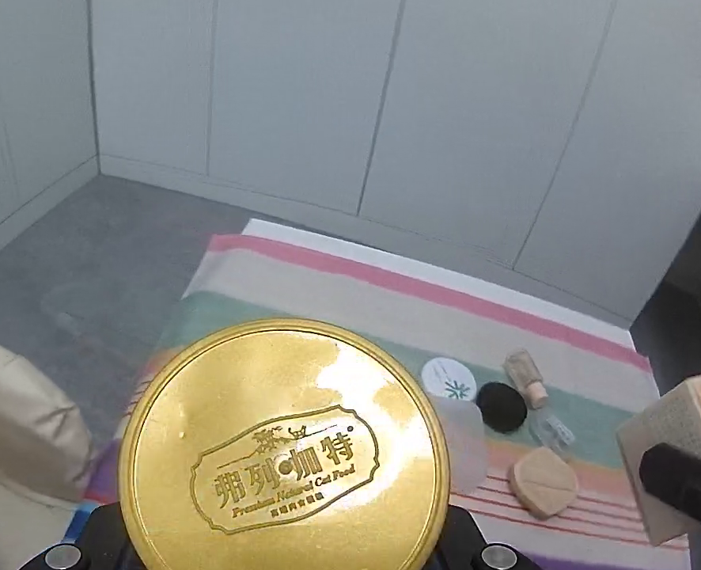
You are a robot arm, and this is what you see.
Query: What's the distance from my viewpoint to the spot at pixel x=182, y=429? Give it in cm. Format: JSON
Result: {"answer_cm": 7.4}
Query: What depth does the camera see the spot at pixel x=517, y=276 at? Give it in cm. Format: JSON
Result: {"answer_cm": 136.2}
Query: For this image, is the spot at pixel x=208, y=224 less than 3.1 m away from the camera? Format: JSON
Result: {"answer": true}
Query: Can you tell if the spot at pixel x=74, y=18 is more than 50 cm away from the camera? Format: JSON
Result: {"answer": true}
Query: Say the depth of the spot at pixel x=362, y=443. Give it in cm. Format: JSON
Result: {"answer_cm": 7.9}
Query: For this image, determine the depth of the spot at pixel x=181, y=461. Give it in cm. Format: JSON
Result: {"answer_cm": 7.1}
